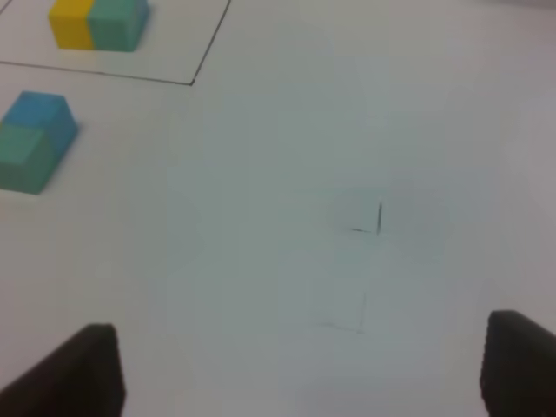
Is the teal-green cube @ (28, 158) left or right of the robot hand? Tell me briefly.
My answer: left.
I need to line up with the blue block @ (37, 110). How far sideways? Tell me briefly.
It's 189 millimeters to the left.
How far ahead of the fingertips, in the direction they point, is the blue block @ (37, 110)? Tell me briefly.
Roughly 338 millimeters.
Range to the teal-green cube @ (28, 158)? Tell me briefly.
I'd estimate 408 millimeters.
